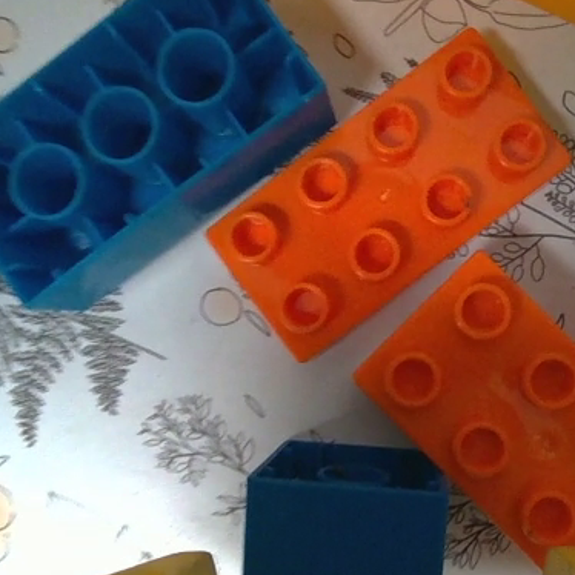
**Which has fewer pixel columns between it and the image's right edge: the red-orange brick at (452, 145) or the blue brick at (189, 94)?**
The red-orange brick

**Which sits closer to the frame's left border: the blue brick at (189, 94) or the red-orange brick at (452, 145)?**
The blue brick

